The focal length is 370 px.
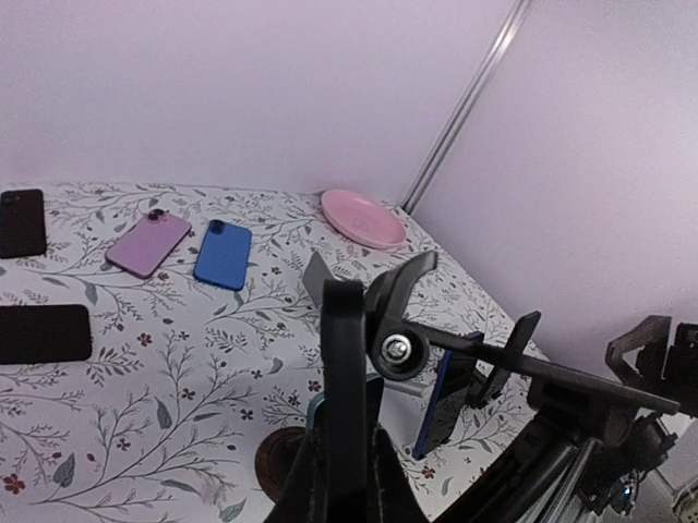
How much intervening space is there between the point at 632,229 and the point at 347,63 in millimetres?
651

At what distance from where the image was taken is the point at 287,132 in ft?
2.209

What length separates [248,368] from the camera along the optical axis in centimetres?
38.9

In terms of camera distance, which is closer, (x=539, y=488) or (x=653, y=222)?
(x=539, y=488)

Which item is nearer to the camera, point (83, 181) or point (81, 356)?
point (81, 356)

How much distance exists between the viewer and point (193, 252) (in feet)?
1.632

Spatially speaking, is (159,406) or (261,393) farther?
(261,393)

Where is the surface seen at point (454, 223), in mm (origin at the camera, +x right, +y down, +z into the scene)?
(280, -83, 930)

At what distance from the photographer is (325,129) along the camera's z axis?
71.6 cm

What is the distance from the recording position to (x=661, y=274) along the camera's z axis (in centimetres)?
54.9

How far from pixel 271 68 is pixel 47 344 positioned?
1.713 ft

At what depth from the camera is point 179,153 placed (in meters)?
0.575

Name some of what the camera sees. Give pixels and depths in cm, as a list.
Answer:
- blue phone (224, 254): 51.5 cm
- smooth pink plate (362, 218): 81.1 cm
- dark slab (442, 398): 34.7 cm
- lilac phone (146, 242): 45.6 cm
- floral cloth (164, 393): 31.7 cm

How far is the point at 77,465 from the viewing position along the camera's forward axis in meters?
0.219

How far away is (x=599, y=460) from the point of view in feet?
1.485

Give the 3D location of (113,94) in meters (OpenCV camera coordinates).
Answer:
(-0.343, -0.239, 0.442)

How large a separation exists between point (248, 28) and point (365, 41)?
23.3 cm

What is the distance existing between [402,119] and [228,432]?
0.733m
